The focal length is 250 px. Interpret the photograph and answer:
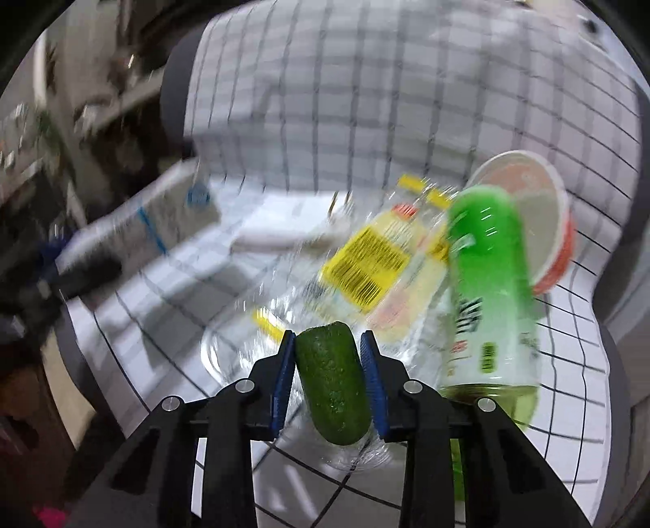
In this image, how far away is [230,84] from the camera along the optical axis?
0.889ft

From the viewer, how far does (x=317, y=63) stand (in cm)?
21.8

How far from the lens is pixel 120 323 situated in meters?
0.181

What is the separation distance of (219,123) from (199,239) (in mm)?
197

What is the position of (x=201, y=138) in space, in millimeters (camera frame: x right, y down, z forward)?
(-222, -244, 353)

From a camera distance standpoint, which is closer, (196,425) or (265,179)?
(196,425)

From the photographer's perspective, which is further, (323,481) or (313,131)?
(313,131)

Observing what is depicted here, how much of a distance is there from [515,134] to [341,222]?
229mm

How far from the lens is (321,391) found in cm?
10.5

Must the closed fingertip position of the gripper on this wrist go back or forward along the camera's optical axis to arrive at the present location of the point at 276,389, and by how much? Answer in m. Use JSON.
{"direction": "back", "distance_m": 0.052}

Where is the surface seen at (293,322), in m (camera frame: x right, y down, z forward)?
(-0.025, 0.034, 0.182)

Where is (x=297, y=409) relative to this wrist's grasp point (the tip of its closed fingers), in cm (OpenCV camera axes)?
(-2.0, 4.5, 0.9)

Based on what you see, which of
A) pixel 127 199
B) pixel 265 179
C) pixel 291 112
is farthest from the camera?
pixel 127 199

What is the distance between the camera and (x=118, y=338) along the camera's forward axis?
0.553 ft

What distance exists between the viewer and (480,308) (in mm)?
119

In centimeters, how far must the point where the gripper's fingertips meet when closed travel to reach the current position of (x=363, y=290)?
6.7

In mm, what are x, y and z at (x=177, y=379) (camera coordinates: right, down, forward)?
(-105, 72, 142)

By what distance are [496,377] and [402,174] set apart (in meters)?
0.250

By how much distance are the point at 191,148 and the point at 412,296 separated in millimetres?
460

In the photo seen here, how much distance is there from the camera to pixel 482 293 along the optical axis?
0.402ft

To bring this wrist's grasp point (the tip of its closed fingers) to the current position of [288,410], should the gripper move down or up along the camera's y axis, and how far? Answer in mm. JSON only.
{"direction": "down", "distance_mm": 46}

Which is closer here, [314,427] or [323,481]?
[323,481]

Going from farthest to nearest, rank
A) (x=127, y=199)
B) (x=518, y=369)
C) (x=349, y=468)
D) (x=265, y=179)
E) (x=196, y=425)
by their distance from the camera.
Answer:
(x=127, y=199) → (x=265, y=179) → (x=349, y=468) → (x=518, y=369) → (x=196, y=425)

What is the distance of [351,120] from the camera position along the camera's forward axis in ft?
0.831

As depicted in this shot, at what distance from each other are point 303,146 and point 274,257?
0.545 ft

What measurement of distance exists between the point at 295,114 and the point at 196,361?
29.6 cm

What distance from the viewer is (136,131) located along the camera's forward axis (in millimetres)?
891
